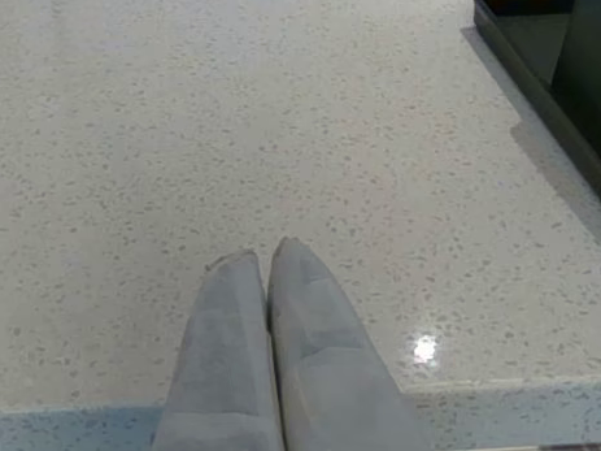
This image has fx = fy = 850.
The real-world distance between pixel column 12, row 361 and pixel column 160, row 276 is approximately 76mm.
The depth of pixel column 12, row 361 is 319mm.
Seen from the camera, pixel column 517, row 246 lies at a depth of 397mm.
The distance between the lens and pixel column 357, row 274 is 375mm.
Measured point to point, pixel column 325, row 125 and pixel column 527, row 354 are 187mm apart.
The picture puts pixel column 571, row 410 at a depth of 336mm.
